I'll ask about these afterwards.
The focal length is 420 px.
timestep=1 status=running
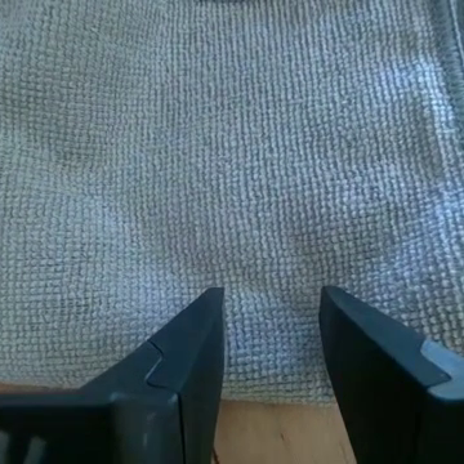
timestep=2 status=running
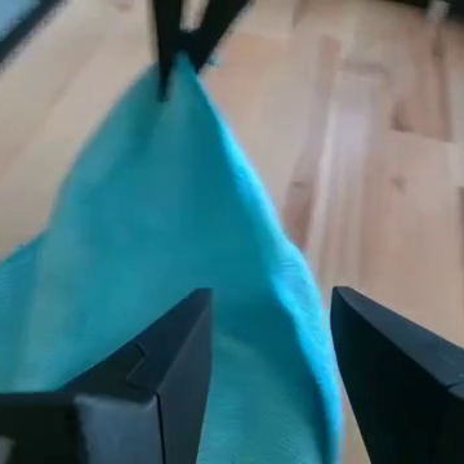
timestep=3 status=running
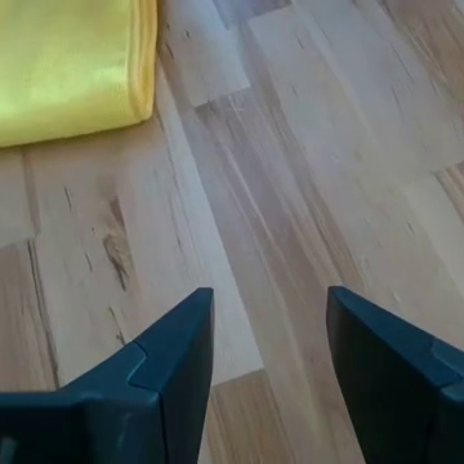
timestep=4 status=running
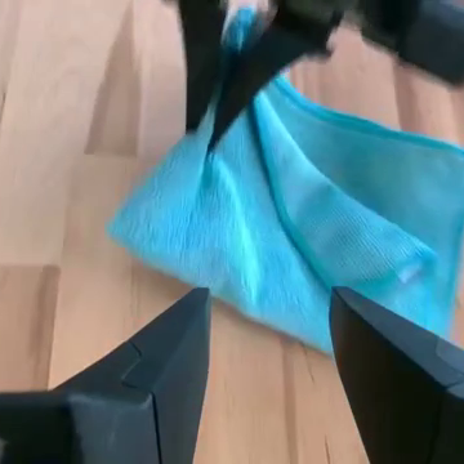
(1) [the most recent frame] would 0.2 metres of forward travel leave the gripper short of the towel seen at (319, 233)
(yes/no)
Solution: No
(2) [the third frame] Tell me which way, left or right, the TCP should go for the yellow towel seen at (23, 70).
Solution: Left
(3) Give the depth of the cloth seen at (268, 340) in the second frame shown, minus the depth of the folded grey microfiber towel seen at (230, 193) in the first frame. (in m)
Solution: 0.054 metres
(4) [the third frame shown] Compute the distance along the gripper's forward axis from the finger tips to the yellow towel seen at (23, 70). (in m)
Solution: Around 0.153 metres
